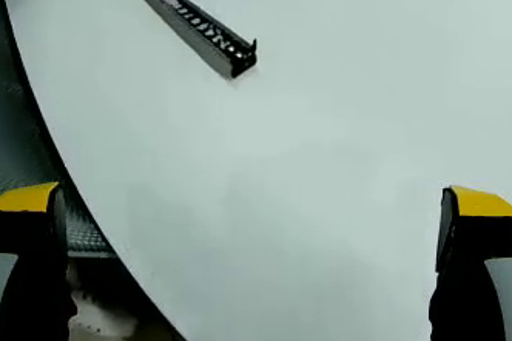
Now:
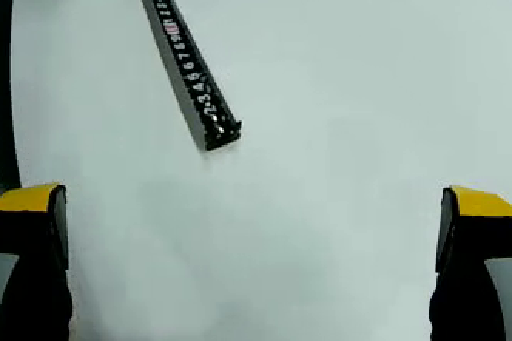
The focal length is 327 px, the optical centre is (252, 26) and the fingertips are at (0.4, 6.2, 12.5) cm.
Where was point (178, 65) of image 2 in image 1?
[187, 24]
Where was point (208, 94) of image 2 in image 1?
[221, 40]
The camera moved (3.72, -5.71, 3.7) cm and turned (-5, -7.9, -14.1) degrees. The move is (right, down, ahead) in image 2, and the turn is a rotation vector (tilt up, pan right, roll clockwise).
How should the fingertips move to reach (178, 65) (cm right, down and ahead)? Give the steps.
Same point in image 1: (187, 24)
Lens distortion: small
Corrected for the turn = (187, 24) rotated by (5, 7.9, 14.1) degrees = (238, -14)
Shift in y = -14 - 65 = -79 px
Pixels from centre = -14 - 26 = -40 px
Depth = (focal length * move down - pixels from centre * move ahead) / shift = (327 * (-5.71) - (-40) * 3.7) / (-79) = (-1867.17 - (-148)) / (-79) = -1719.17 / (-79) = 21.8 cm
Right of the camera ≈ -5.1 cm
Down from the camera ≈ 2.6 cm
From the fingertips = (right, down, depth) - fingertips = (-5.1, 2.6, 21.8) - (0.4, 6.2, 12.5) = (-5.5, -3.6, 9.3) cm
Between the fingers? no
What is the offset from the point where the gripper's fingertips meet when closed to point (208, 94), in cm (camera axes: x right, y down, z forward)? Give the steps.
Same point in image 1: (221, 40)
Lens distortion: small
Corrected for the turn = (221, 40) rotated by (5, 7.9, 14.1) degrees = (267, 9)
Shift in y = 9 - 94 = -85 px
Pixels from centre = 9 - 26 = -17 px
Depth = (focal length * move down - pixels from centre * move ahead) / shift = (327 * (-5.71) - (-17) * 3.7) / (-85) = (-1867.17 - (-62.9)) / (-85) = -1804.27 / (-85) = 21.2 cm
Right of the camera = (x - centre x) * depth / focal length = (208 - 252) * 21.2 / 327 = -2.9 cm
Down from the camera = (y - centre y) * depth / focal length = (94 - 26) * 21.2 / 327 = 4.4 cm
From the fingertips = (right, down, depth) - fingertips = (-2.9, 4.4, 21.2) - (0.4, 6.2, 12.5) = (-3.3, -1.8, 8.7) cm
Between the fingers? no
